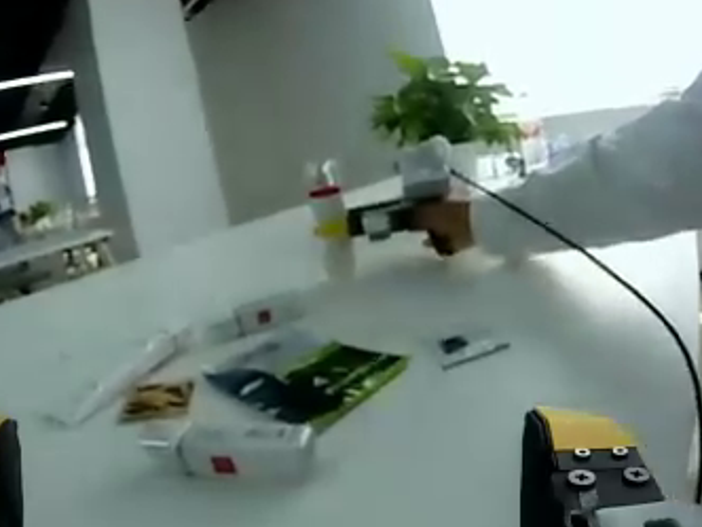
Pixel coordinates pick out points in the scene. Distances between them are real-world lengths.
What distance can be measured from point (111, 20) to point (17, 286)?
2212mm

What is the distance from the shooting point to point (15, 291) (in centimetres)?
283.3

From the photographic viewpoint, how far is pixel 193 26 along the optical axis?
305.4cm

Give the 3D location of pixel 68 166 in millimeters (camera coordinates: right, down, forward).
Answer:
(-2759, -923, 3706)

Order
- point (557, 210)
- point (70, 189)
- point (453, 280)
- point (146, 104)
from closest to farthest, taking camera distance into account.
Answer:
point (557, 210)
point (453, 280)
point (146, 104)
point (70, 189)

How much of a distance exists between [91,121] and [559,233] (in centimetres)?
297.6

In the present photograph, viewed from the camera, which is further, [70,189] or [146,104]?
[70,189]

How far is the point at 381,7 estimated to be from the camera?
2.170 meters

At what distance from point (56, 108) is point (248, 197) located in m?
2.424

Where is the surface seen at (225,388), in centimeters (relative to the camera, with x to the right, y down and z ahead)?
(-10.3, 10.9, 36.4)

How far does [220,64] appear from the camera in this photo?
301.1cm

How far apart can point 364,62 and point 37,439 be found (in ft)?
8.052

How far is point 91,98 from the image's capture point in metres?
2.440

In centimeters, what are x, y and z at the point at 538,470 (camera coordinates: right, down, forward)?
(4.5, 4.8, 8.9)

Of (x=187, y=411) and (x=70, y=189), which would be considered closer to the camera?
(x=187, y=411)

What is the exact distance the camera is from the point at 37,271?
2.941m

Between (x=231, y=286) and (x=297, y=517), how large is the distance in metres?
0.467

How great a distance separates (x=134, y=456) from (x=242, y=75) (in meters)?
3.091

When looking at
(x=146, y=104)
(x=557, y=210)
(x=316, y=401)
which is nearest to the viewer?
(x=316, y=401)

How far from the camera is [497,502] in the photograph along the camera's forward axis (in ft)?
0.666

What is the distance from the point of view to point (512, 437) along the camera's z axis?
0.822 ft

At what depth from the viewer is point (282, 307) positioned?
493 millimetres

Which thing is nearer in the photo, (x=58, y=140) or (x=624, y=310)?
(x=624, y=310)
